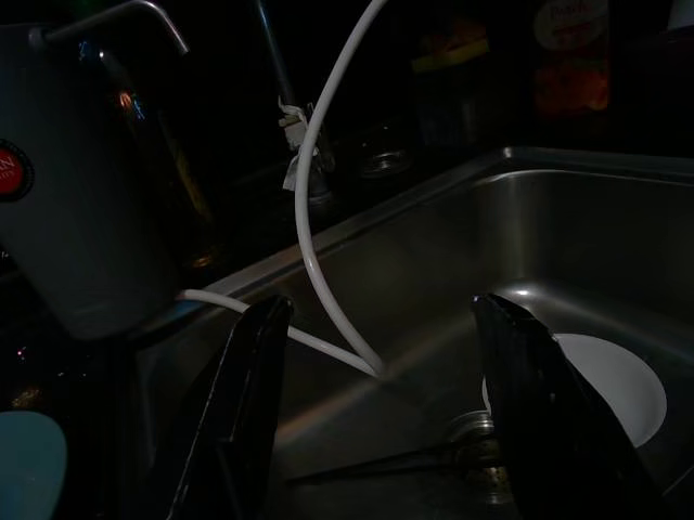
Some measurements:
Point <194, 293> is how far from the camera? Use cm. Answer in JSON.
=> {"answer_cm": 40.2}
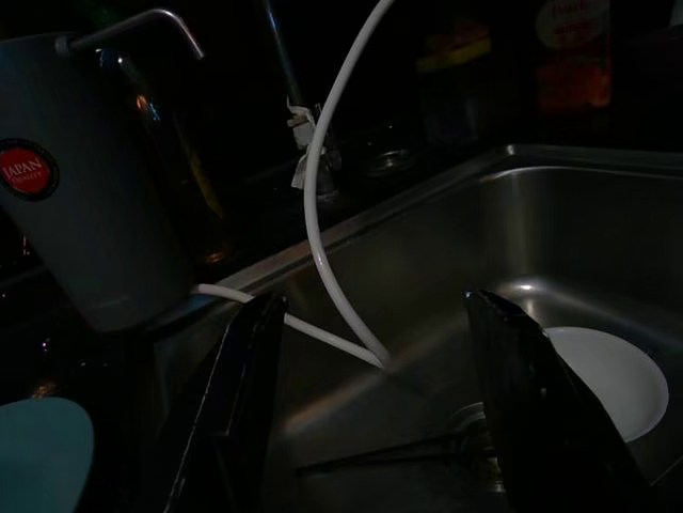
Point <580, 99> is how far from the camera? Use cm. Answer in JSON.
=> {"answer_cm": 53.7}
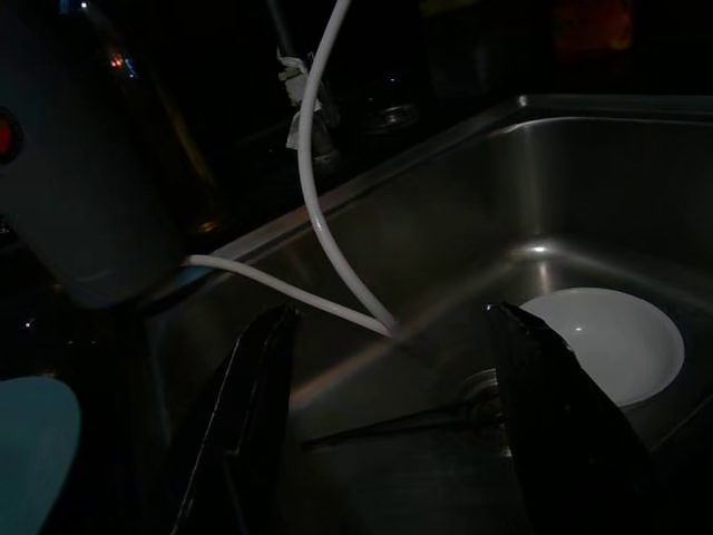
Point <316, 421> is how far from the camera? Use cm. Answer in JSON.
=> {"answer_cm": 46.9}
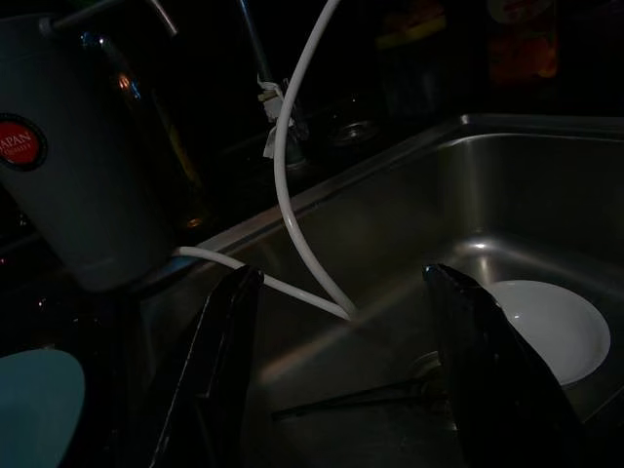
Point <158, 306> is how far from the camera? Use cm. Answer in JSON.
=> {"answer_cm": 39.3}
